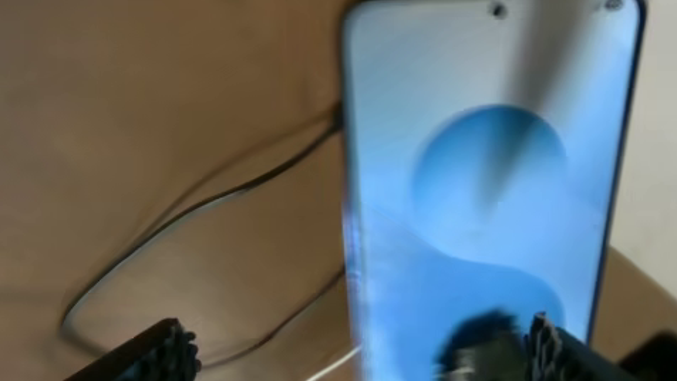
The side offset from the fingertips to the phone at (x=489, y=73) works out to 0.03 m to the right.
Looking through the wrist camera, the vertical separation between the gripper's forward line and the phone at (x=489, y=73) is 0.05 m up.
The along-axis distance from the fingertips to the phone at (x=489, y=73) works out to 0.04 m.
